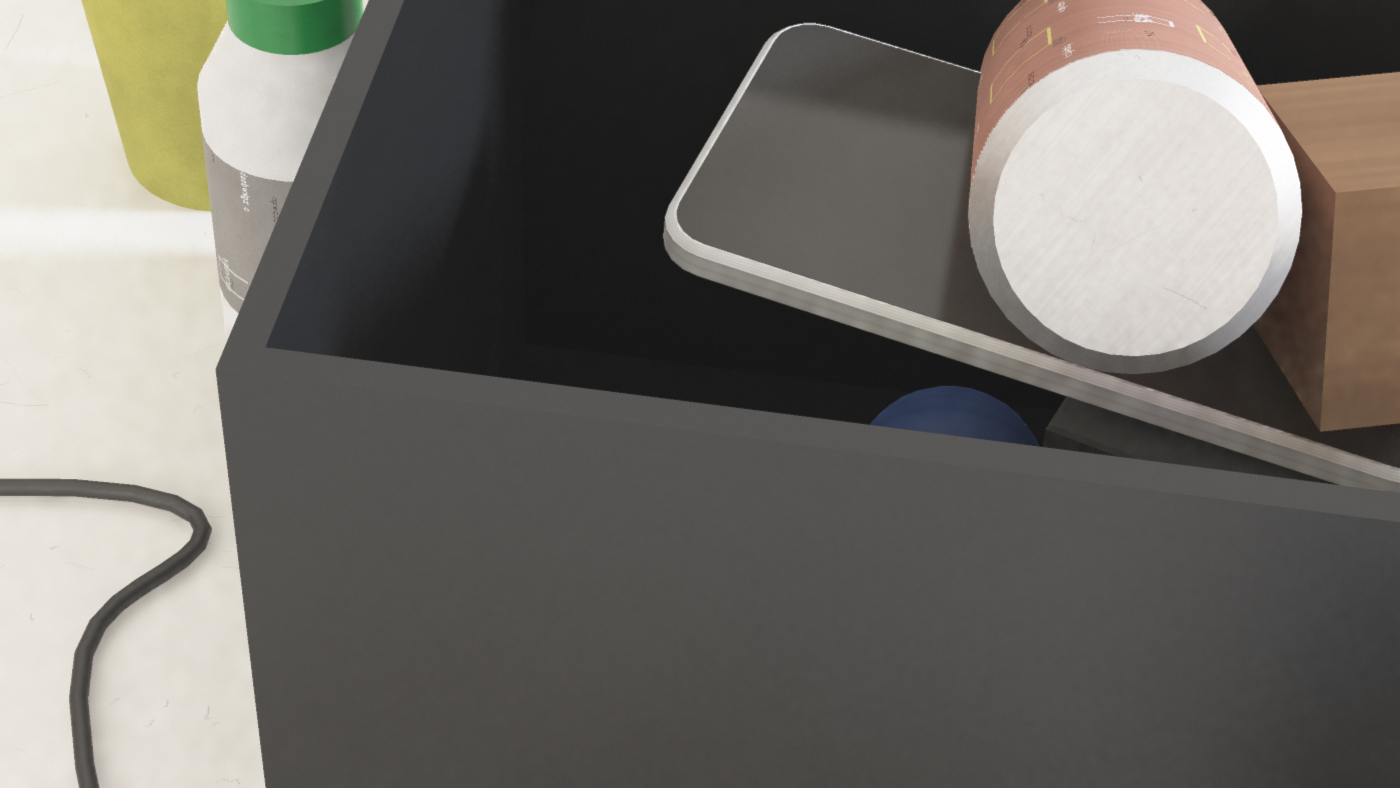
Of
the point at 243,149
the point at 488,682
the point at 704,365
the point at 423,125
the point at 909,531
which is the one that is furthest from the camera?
the point at 704,365

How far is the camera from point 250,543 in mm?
449

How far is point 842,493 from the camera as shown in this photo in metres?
0.421

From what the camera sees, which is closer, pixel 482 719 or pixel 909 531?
pixel 909 531

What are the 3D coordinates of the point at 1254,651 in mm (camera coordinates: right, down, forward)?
(84, 39, 430)

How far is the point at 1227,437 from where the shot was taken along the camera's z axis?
0.507 metres

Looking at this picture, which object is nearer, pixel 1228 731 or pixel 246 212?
pixel 1228 731

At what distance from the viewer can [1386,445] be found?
503 mm

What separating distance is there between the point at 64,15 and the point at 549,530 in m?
0.390

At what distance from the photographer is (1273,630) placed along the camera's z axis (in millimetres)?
426

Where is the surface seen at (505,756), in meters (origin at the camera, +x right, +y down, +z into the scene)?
(-0.033, 0.061, 0.475)

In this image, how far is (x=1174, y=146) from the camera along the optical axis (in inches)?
17.59

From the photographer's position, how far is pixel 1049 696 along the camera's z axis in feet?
1.457

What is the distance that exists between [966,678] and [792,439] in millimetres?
55

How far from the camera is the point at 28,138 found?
2.407 ft

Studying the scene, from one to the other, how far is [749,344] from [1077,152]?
22.5 centimetres

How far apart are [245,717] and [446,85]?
146 millimetres
